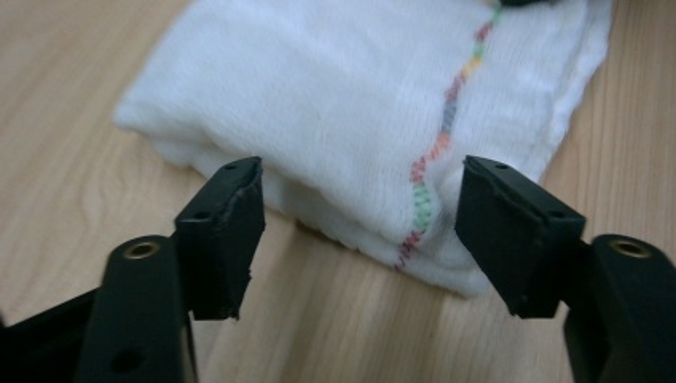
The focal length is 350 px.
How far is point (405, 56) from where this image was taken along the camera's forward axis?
12.1 centimetres

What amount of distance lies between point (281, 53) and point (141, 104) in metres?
0.048

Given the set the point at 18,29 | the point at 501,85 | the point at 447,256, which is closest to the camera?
the point at 447,256

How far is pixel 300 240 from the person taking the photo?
11.9 centimetres

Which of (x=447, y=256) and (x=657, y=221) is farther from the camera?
(x=657, y=221)

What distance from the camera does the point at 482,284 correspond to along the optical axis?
109 millimetres

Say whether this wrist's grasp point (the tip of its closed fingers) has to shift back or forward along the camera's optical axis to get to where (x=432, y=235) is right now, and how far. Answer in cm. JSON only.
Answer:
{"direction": "back", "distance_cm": 1.9}

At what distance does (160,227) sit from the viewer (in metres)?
0.120

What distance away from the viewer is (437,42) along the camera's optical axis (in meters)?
0.125

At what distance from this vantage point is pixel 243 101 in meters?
0.106

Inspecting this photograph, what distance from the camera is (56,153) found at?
131 millimetres

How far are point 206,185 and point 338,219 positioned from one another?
0.148 ft

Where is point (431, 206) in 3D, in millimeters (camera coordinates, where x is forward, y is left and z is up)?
(93, -25, -4)

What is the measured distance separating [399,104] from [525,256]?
6.2 cm

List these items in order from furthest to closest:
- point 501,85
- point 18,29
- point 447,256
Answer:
point 18,29
point 501,85
point 447,256

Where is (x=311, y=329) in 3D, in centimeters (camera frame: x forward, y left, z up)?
(10.8, 0.8, -4.3)

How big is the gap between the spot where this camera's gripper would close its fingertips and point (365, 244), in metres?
0.015

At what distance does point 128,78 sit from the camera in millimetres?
144

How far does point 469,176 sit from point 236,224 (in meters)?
0.058

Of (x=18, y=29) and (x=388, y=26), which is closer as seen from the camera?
(x=388, y=26)

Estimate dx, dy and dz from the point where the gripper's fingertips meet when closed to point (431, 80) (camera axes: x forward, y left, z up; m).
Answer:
(0.006, -0.022, 0.040)

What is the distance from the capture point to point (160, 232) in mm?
120

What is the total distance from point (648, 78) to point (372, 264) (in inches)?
5.60

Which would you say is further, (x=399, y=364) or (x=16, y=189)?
(x=16, y=189)

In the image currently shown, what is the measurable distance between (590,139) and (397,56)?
0.083m

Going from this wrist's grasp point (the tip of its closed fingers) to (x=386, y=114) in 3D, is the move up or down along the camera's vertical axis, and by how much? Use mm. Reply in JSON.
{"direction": "up", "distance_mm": 27}

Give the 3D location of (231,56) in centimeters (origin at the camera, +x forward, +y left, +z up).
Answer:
(11.2, 3.4, 4.4)
